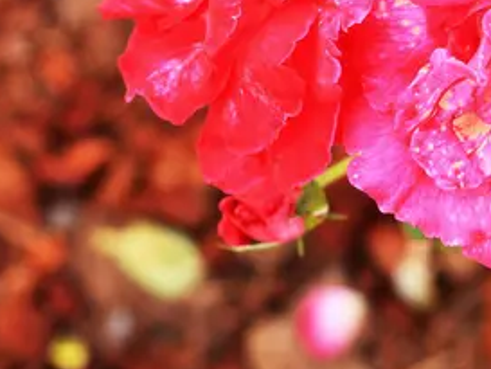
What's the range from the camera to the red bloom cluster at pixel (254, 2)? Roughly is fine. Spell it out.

fourteen inches

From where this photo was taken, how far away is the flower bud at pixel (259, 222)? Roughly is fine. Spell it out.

fourteen inches

